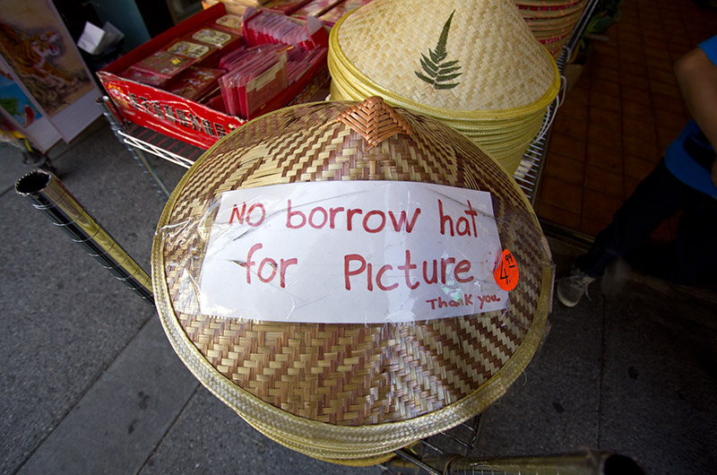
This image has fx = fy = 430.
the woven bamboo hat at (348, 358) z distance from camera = 0.38m
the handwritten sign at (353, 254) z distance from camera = 0.39m
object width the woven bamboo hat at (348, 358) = 0.37m
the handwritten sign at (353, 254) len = 0.27m
